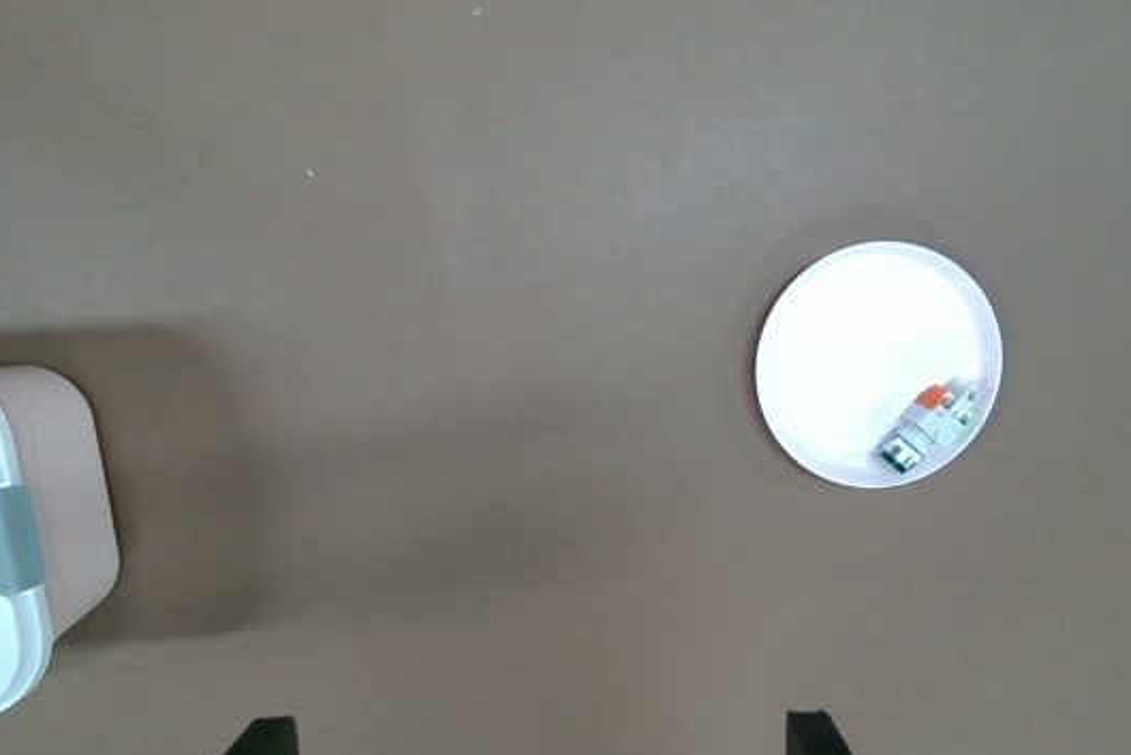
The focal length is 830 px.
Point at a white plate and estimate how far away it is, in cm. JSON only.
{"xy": [884, 319], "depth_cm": 62.4}
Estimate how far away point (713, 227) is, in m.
0.62
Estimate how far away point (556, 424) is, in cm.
64.2
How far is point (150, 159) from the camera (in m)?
0.60
